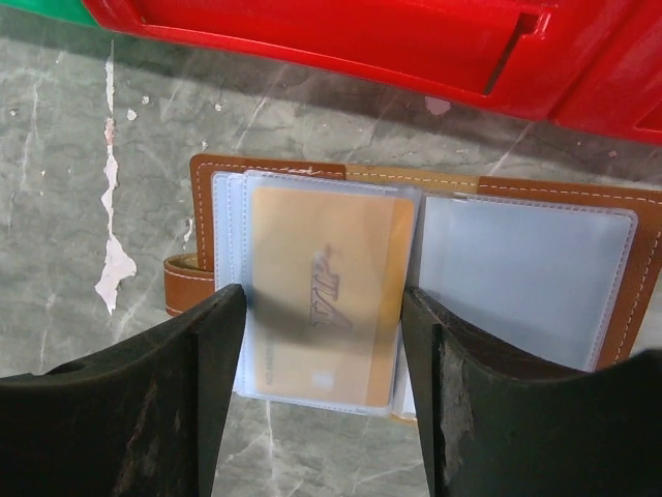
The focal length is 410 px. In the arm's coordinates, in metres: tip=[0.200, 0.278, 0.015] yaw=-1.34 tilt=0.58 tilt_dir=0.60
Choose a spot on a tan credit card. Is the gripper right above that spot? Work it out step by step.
Tan credit card: at (329, 251)
Where the gripper would land: (330, 291)
Gap right in the image ≈ 0.001 m
Gap up in the image ≈ 0.017 m
Image right, in the arm's axes = (cos(yaw), sin(yaw)) = (cos(-1.34), sin(-1.34)) = (0.229, -0.973)
Image up, in the arm's axes = (-sin(yaw), cos(yaw)) = (0.973, 0.229)
Move = gap right × image right + gap up × image up = 0.001 × (0.229, -0.973) + 0.017 × (0.973, 0.229) = (0.017, 0.003) m
New position = tip + move = (0.200, 0.278) + (0.017, 0.003) = (0.217, 0.281) m
Length of the move = √(0.017² + 0.003²) = 0.017 m
Lined up (within 0.02 m)? 0.017 < 0.02, so yes
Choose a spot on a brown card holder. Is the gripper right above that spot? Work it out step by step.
Brown card holder: at (189, 271)
Where the gripper would land: (330, 291)
Gap right in the image ≈ -0.055 m
Gap up in the image ≈ 0.004 m
Image right, in the arm's axes = (cos(yaw), sin(yaw)) = (cos(-1.34), sin(-1.34)) = (0.229, -0.973)
Image up, in the arm's axes = (-sin(yaw), cos(yaw)) = (0.973, 0.229)
Move = gap right × image right + gap up × image up = -0.055 × (0.229, -0.973) + 0.004 × (0.973, 0.229) = (-0.009, 0.054) m
New position = tip + move = (0.200, 0.278) + (-0.009, 0.054) = (0.191, 0.332) m
Length of the move = √((-0.009)² + 0.054²) = 0.055 m
Lined up (within 0.02 m)? 0.055 ≥ 0.02, so no
